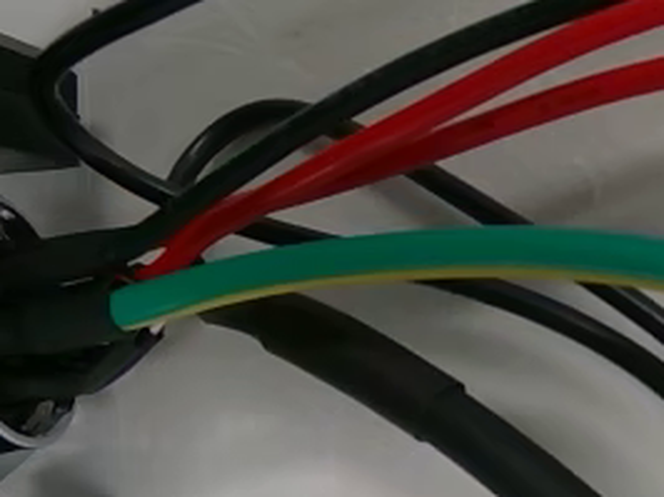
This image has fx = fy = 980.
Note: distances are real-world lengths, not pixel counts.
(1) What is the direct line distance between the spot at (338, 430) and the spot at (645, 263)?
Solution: 1.5 inches
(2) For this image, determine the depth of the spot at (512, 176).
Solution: 3.7 inches
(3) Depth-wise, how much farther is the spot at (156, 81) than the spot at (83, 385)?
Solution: 0.8 inches
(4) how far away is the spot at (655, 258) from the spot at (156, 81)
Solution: 2.6 inches
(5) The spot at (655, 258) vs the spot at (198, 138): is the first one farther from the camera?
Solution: no
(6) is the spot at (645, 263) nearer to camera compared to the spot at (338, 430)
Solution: yes
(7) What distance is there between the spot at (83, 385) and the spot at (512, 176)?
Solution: 1.8 inches
